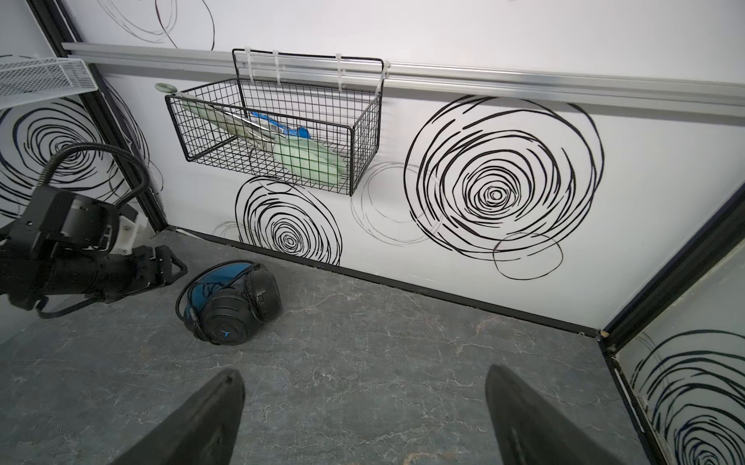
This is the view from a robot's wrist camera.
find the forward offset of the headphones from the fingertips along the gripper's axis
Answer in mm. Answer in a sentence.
I'd say 301mm.
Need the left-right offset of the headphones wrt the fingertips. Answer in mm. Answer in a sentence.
It's 226mm to the left.
